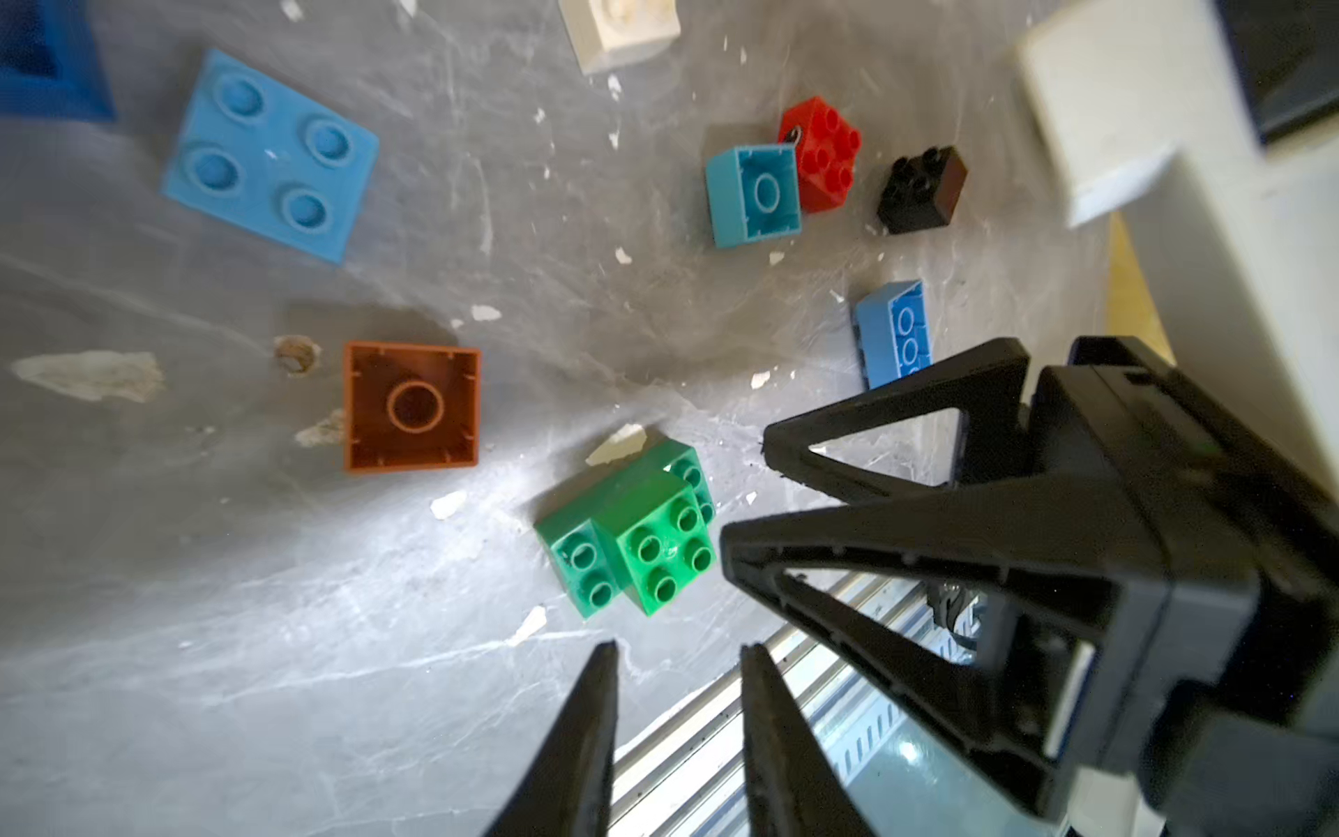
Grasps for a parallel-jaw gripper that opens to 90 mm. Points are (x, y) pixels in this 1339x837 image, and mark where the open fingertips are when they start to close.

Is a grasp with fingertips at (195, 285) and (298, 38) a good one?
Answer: Yes

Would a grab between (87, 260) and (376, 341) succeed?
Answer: No

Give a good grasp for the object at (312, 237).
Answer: [[131, 106], [407, 233]]

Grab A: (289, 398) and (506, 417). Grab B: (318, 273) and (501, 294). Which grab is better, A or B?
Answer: A

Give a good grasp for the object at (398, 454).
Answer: [[295, 399], [506, 402]]

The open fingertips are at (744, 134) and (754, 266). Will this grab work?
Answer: Yes

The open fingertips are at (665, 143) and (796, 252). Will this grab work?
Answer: Yes

